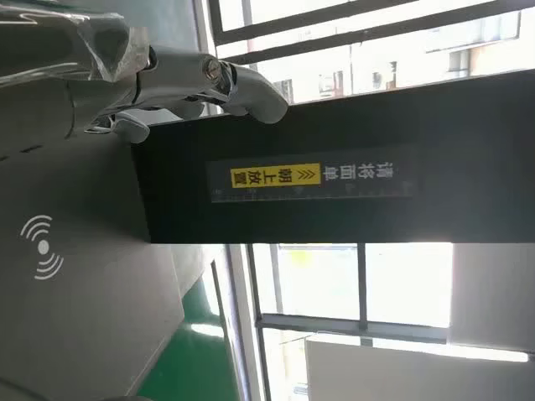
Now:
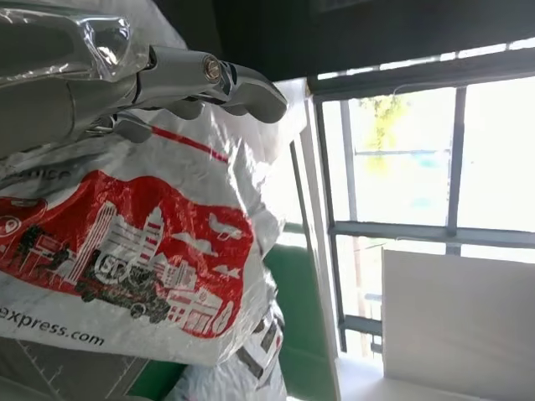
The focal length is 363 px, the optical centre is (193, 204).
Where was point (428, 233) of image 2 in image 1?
[344, 327]
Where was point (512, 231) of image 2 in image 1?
[413, 324]
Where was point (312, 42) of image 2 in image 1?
[214, 218]
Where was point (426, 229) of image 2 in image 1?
[342, 323]
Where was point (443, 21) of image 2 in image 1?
[299, 219]
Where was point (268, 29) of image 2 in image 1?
[182, 204]
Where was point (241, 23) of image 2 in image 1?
[162, 196]
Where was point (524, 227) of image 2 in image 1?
[422, 321]
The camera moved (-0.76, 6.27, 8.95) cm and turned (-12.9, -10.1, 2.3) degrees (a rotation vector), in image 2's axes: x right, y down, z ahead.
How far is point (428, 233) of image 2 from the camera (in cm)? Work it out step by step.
Same point in image 1: (344, 327)
Lens distortion: small
With the camera's turn undone = (344, 327) rotated by (12.9, 10.1, -2.3) degrees = (420, 240)
Shift in x = 420 − 428 = -8 px, too small to triangulate
Estimated depth ≈ 298.5 cm
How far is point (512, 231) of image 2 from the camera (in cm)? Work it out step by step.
Same point in image 1: (413, 324)
Lens distortion: too large to triangulate
Estimated depth ≈ 257.6 cm
